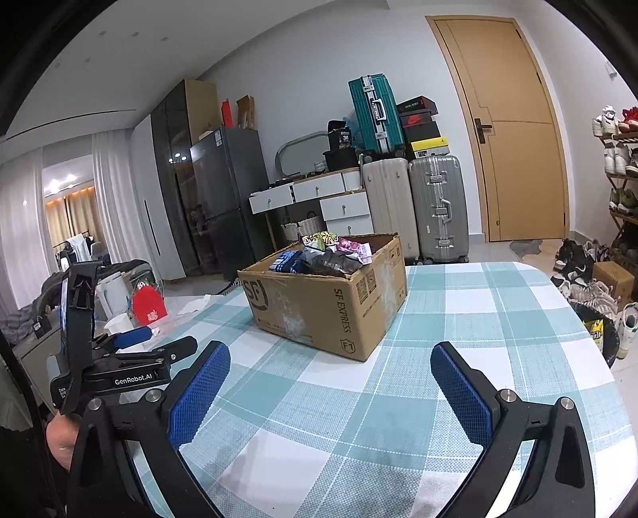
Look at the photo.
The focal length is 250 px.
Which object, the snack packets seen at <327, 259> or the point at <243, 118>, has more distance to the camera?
point at <243, 118>
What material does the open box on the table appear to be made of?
The open box appears to be made of brown cardboard.
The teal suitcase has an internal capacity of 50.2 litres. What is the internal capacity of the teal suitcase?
The teal suitcase has an internal capacity of 50.2 litres.
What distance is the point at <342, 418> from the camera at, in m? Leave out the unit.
0.216
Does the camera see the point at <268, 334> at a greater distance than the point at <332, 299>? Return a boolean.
true
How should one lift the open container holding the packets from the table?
Support it from underneath and keep it upright.
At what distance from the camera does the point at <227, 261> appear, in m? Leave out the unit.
2.589
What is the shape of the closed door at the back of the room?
Tall and rectangular.
